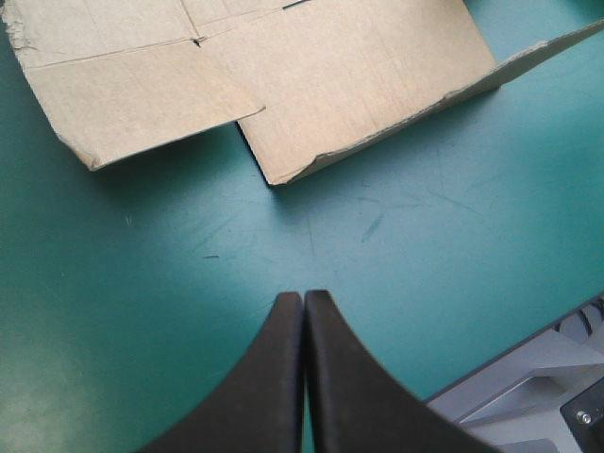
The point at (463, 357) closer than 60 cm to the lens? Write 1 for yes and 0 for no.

1

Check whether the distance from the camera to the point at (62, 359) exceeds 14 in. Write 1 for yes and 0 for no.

0

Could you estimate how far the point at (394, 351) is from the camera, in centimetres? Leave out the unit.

27

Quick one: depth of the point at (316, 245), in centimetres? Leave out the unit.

28

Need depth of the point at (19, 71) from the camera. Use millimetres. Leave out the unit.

268

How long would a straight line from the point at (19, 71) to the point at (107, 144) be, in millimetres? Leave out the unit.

105

